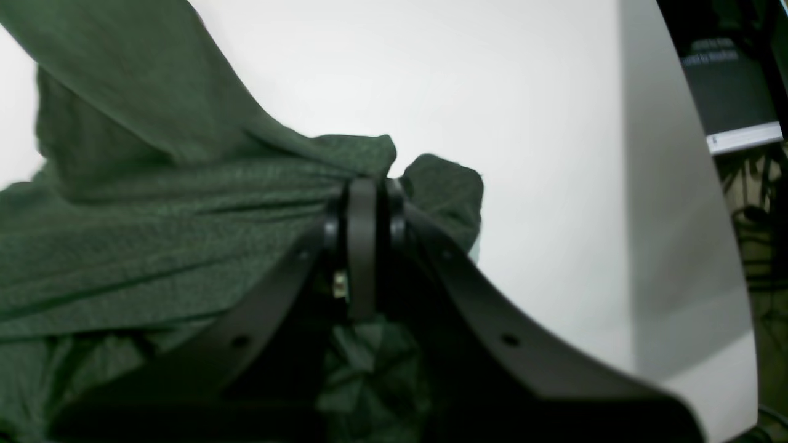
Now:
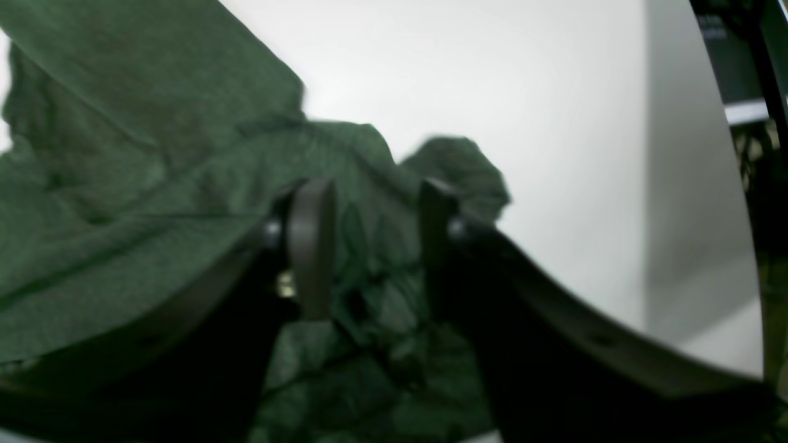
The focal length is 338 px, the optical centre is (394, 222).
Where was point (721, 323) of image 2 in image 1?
[717, 351]
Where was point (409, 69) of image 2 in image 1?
[401, 107]
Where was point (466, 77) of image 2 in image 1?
[454, 113]
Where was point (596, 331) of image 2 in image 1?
on the gripper
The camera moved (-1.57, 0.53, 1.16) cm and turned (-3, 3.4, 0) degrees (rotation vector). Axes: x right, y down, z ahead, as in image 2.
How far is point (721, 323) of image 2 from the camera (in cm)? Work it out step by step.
In image 1: (717, 351)
Lens distortion: small
Corrected for the turn = (717, 351) rotated by (3, -3.4, 0) degrees = (676, 325)
Disparity in x = 676 - 721 = -45 px
Pixels from centre = 676 - 394 = 282 px
Depth = (focal length * move right - pixels from centre * move ahead) / disparity = (338 * (-1.57) - 282 * 1.16) / (-45) = (-530.66 - 327.12) / (-45) = -857.78 / (-45) = 19.1 cm
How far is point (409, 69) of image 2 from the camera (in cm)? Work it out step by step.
In image 1: (401, 107)
Lens distortion: small
Corrected for the turn = (401, 107) rotated by (3, -3.4, 0) degrees = (381, 87)
Disparity in x = 381 - 409 = -28 px
Pixels from centre = 381 - 394 = -13 px
Depth = (focal length * move right - pixels from centre * move ahead) / disparity = (338 * (-1.57) - (-13) * 1.16) / (-28) = (-530.66 - (-15.08)) / (-28) = -515.58 / (-28) = 18.4 cm
